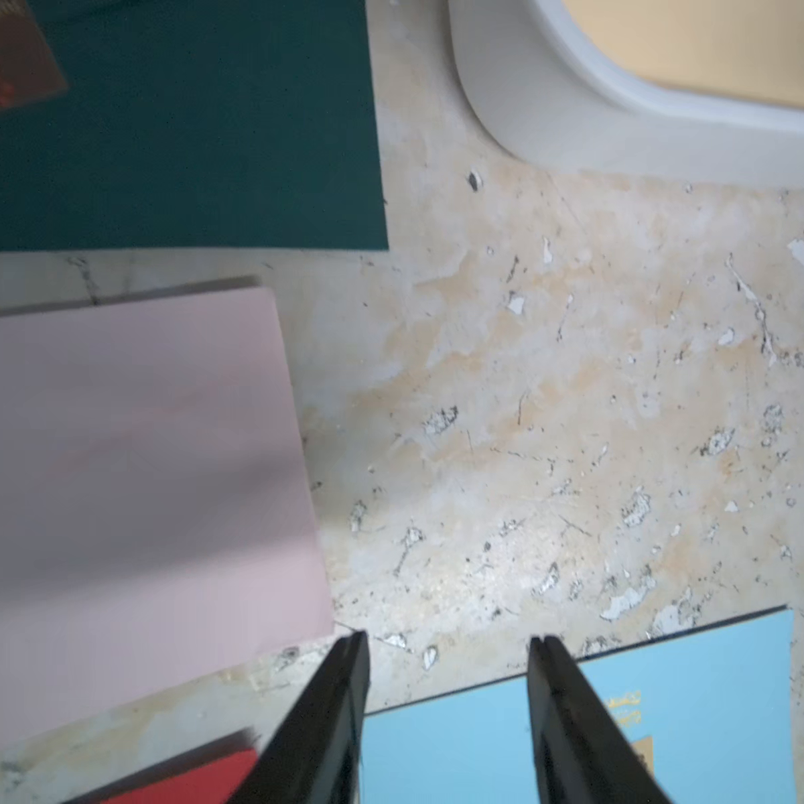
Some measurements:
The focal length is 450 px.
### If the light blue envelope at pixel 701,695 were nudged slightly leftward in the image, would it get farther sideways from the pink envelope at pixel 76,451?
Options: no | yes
no

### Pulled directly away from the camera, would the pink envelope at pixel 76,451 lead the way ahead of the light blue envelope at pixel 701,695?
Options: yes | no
no

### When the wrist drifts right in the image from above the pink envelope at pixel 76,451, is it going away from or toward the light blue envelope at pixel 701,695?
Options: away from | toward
toward

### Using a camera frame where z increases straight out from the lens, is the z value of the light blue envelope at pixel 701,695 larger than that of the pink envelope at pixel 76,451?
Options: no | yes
yes

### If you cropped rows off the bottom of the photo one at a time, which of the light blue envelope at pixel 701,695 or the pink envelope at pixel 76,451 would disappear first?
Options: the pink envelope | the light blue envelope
the light blue envelope

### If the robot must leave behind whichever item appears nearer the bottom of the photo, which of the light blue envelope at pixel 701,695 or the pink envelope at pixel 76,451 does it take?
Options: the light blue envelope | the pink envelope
the pink envelope

